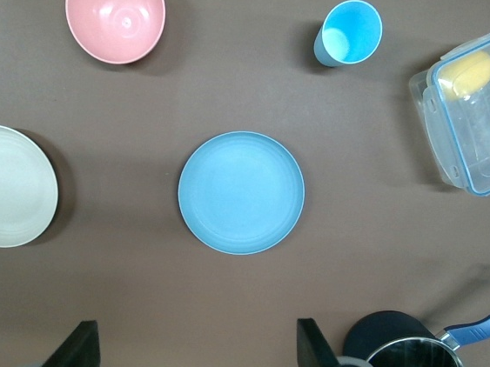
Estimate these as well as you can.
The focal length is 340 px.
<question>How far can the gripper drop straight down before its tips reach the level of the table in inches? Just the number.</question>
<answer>15.7</answer>
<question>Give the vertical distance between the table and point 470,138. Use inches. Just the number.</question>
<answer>1.3</answer>
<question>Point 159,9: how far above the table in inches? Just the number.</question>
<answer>1.0</answer>
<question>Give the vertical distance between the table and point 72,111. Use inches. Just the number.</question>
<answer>0.0</answer>
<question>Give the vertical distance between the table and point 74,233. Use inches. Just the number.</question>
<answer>0.0</answer>
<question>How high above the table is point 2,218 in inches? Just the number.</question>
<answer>0.7</answer>
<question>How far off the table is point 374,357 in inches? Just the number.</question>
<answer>4.0</answer>
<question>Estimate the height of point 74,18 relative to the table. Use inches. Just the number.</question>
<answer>1.6</answer>
